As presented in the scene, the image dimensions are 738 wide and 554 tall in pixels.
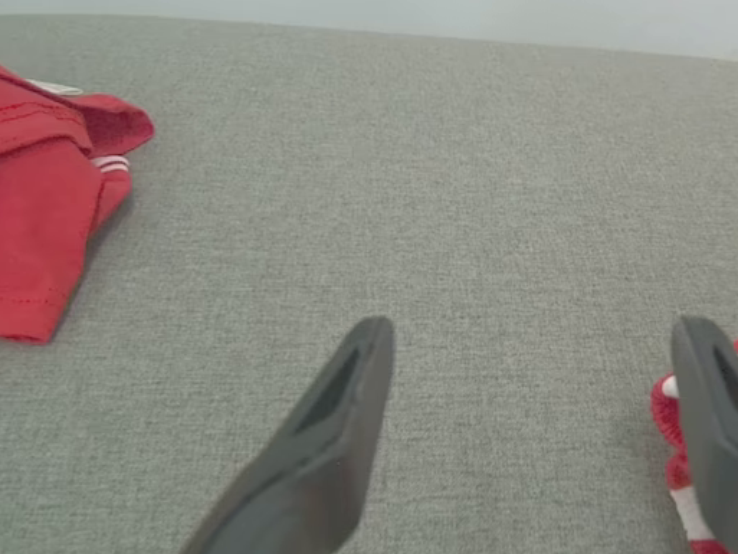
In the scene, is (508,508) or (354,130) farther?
(354,130)

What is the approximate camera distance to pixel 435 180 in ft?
1.008

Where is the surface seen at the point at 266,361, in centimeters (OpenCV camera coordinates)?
(-3.2, 2.8, 24.3)

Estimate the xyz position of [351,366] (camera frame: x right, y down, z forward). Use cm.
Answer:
(-0.2, 1.2, 9.8)

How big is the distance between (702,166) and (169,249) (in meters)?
0.236

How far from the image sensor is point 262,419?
0.229m

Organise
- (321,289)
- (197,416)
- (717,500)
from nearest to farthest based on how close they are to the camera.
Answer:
(717,500) → (197,416) → (321,289)

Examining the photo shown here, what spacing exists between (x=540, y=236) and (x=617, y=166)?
0.068 meters

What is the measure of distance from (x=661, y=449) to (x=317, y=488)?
166 millimetres

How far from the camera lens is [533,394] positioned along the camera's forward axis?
22.8cm

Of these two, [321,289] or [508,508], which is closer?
[508,508]

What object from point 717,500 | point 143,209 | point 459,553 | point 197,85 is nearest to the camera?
point 717,500

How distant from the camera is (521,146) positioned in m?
0.328

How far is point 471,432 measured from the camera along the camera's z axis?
22.1 cm

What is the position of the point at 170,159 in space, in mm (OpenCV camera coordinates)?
(-83, -50, 325)

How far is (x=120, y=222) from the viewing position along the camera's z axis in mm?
295

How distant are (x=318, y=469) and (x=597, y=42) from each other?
59.9cm

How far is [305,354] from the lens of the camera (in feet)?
0.800

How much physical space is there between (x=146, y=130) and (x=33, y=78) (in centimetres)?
9.5

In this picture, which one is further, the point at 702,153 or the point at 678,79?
the point at 678,79

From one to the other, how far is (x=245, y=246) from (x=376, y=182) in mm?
63

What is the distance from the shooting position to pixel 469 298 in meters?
0.257

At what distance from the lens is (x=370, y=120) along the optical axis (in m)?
0.348
